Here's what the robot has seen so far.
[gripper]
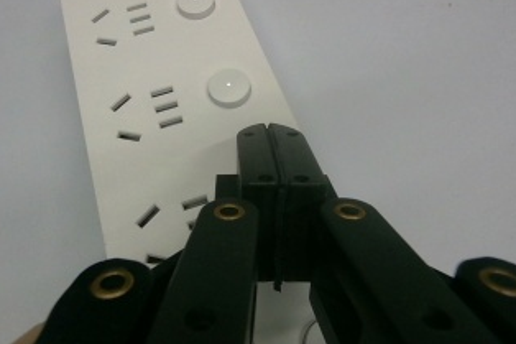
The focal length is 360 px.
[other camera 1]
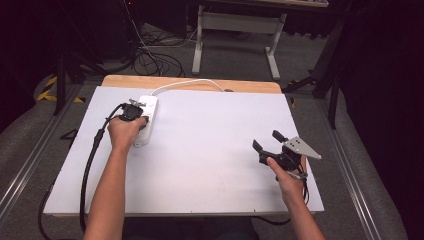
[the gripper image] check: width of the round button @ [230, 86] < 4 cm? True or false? True.
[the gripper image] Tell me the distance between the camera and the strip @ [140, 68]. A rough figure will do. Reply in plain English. The range from the camera to the strip @ [140, 68] is 13 cm.
